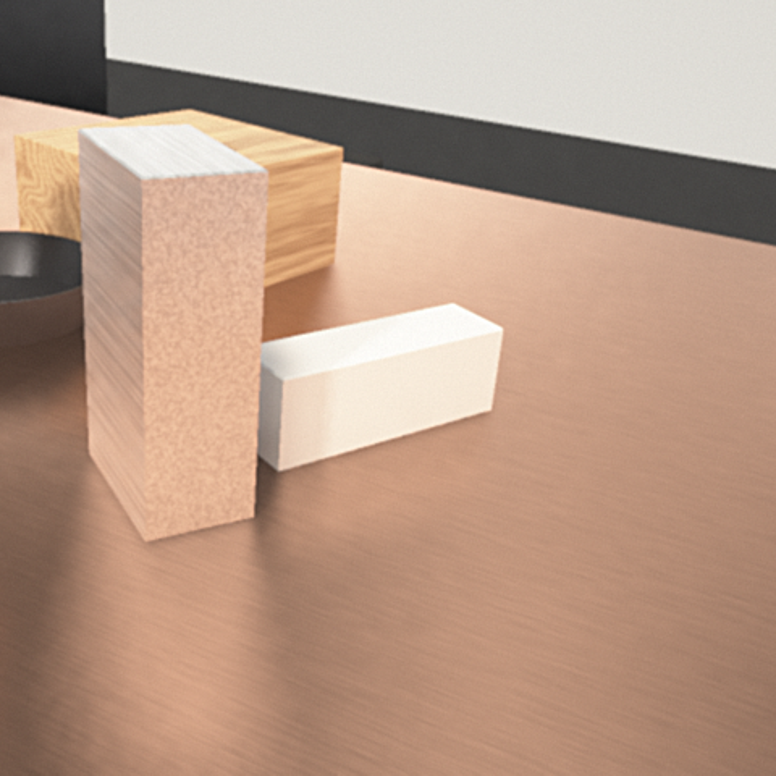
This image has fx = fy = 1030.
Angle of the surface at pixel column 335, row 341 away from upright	90°
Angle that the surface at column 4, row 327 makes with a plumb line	18°
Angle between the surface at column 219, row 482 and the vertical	0°
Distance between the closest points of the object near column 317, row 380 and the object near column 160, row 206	0.8 inches
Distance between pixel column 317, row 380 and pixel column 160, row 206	4.8 inches
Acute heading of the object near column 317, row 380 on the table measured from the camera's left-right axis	38°
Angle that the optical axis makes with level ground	25°
